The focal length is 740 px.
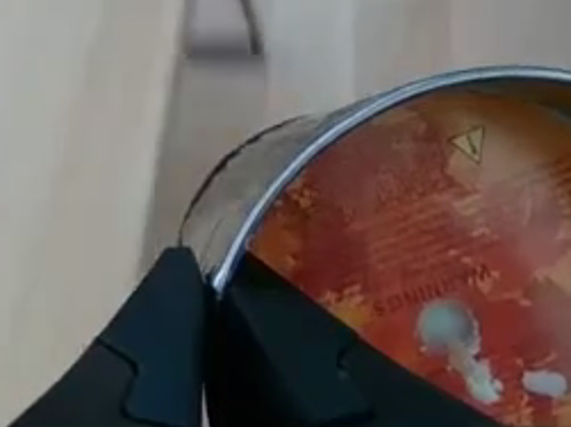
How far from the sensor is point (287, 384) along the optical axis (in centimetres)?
7.0

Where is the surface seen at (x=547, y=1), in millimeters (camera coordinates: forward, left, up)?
(397, -128, 108)

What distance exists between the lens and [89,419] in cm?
5.9

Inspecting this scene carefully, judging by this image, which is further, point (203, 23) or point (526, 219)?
point (203, 23)

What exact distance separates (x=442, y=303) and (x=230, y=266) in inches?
2.10

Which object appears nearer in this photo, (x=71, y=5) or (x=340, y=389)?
(x=340, y=389)

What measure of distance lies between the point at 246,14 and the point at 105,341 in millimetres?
358

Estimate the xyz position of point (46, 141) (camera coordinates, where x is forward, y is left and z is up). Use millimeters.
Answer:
(246, 83, 25)

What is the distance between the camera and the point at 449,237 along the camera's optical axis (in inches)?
5.39

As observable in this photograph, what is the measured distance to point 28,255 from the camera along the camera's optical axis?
23.6 centimetres

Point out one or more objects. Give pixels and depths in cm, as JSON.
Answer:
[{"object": "orange-labelled can", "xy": [531, 273], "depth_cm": 13.9}]

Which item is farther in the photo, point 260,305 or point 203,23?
point 203,23

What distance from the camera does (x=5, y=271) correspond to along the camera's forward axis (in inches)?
9.26

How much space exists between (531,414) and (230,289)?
0.229 ft

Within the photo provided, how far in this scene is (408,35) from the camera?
0.402 m

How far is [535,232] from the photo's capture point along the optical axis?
5.46 inches

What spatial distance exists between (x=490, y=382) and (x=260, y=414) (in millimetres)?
68

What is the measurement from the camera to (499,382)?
0.450ft
